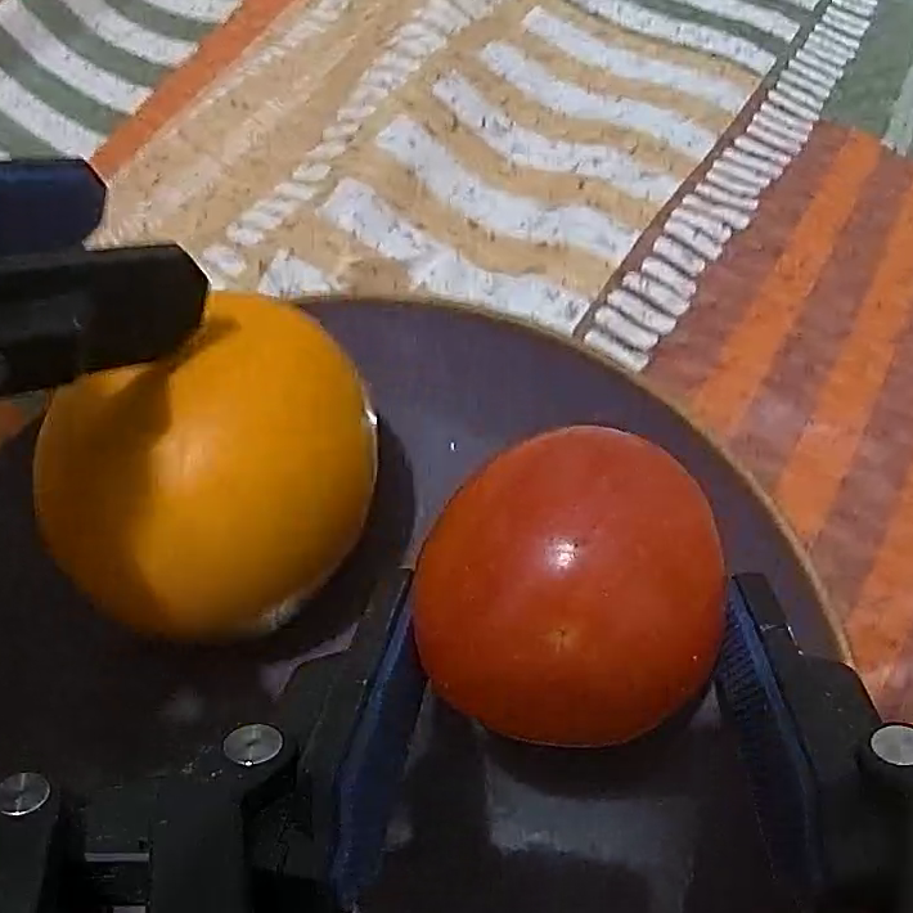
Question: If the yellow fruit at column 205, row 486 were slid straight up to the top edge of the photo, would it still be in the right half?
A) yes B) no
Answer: B

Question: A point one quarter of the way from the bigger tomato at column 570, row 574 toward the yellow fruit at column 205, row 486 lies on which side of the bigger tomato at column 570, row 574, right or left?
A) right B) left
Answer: B

